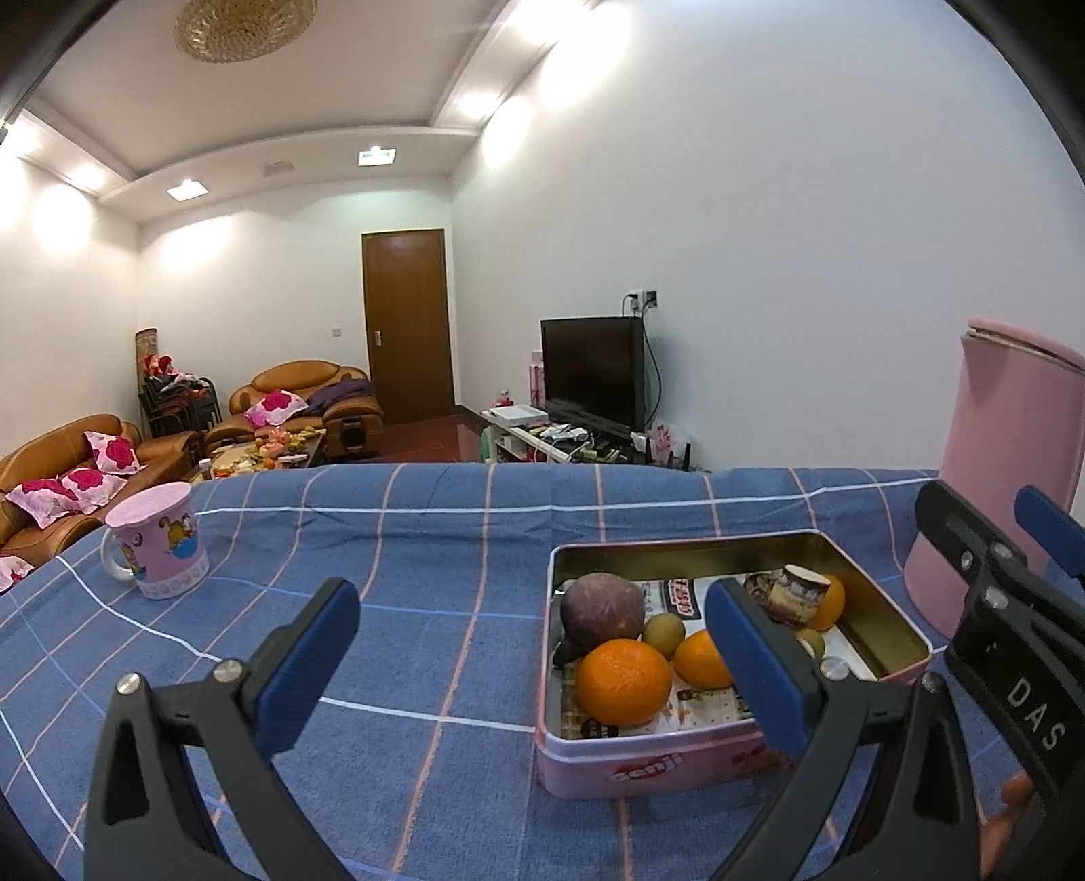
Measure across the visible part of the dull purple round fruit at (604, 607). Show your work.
Physical span ≈ 4.7 cm
Opposite edges: (561, 620), (645, 596)
Span in pixels = √((645 − 561)² + (620 − 596)²) = 87 px
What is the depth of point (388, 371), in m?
4.095
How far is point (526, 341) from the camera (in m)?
2.724
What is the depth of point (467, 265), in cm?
365.2
